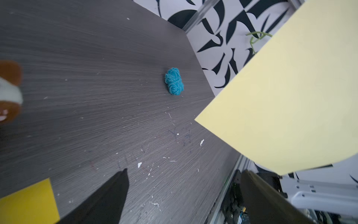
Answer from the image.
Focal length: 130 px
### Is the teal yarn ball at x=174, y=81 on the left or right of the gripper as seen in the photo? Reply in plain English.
Pretty sure it's left.

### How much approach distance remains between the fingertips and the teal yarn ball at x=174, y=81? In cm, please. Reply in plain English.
About 33.8 centimetres.

